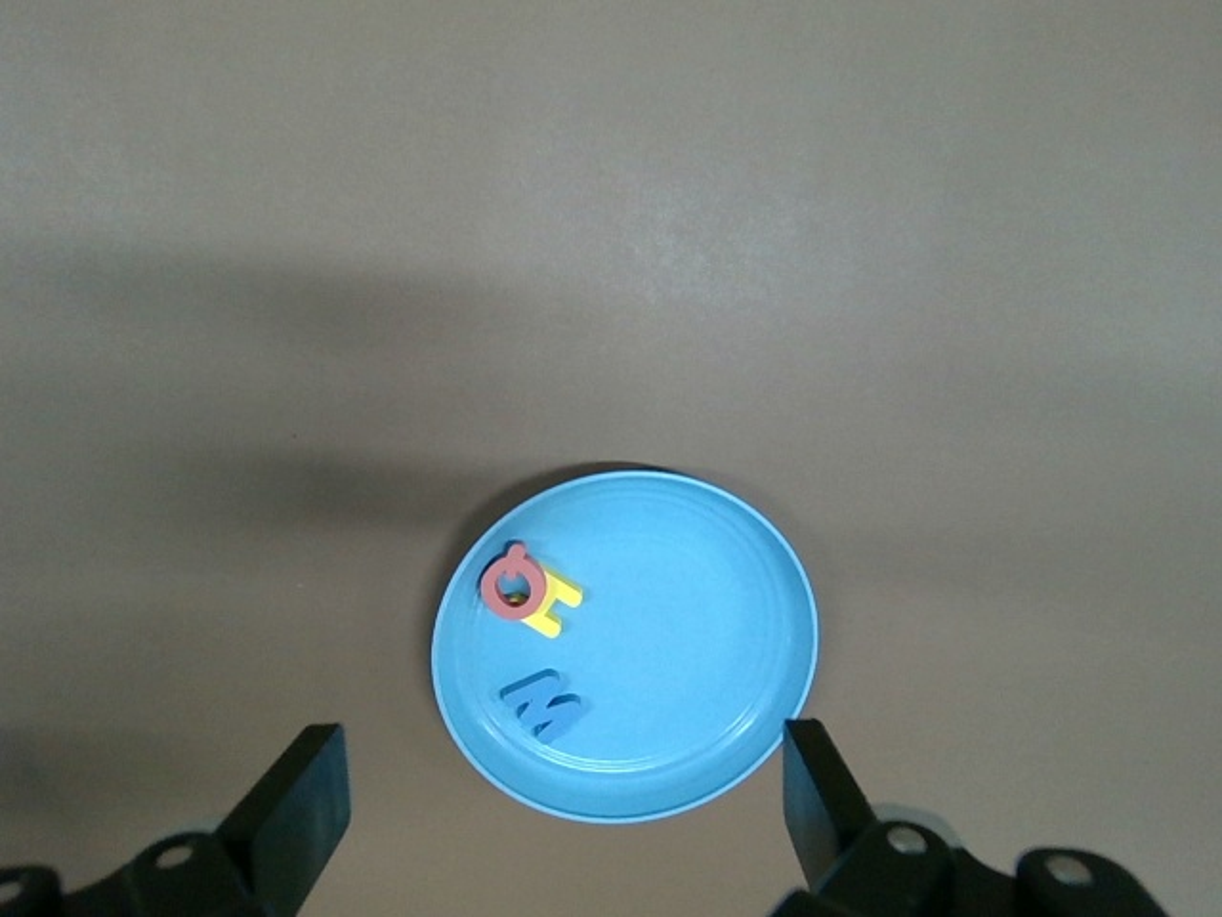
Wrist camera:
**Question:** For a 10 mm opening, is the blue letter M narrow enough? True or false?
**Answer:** False.

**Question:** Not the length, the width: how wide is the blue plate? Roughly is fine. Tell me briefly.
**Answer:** Something like 195 mm.

